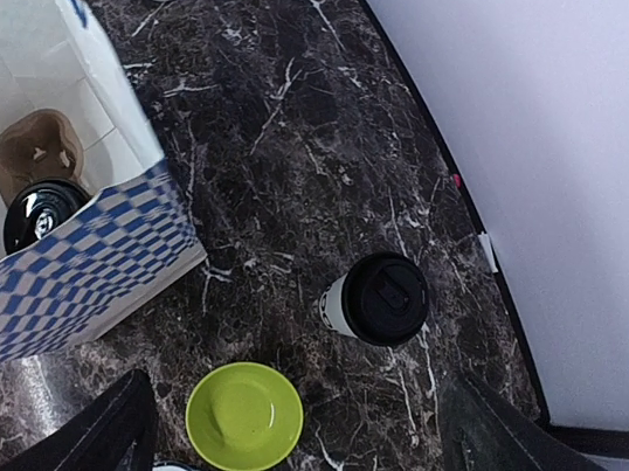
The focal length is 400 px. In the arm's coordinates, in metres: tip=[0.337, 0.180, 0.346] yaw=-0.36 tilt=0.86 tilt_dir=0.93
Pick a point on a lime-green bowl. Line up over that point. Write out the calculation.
Lime-green bowl: at (244, 411)
Spot straight below the gripper: (203, 351)
Offset right in the picture ≈ 0.043 m
Offset up in the picture ≈ -0.064 m
Picture right, in the arm's axes = (cos(yaw), sin(yaw)) = (cos(-0.36), sin(-0.36)) = (0.936, -0.352)
Picture up, in the arm's axes = (-sin(yaw), cos(yaw)) = (0.352, 0.936)
Move = offset right × picture right + offset up × picture up = 0.043 × (0.936, -0.352) + (-0.064) × (0.352, 0.936) = (0.018, -0.075) m
New position = tip + move = (0.337, 0.180) + (0.018, -0.075) = (0.355, 0.105) m
Length of the move = √(0.018² + (-0.075)²) = 0.077 m
Lined up to begin with (within 0.02 m)? 0.077 ≥ 0.02, so no
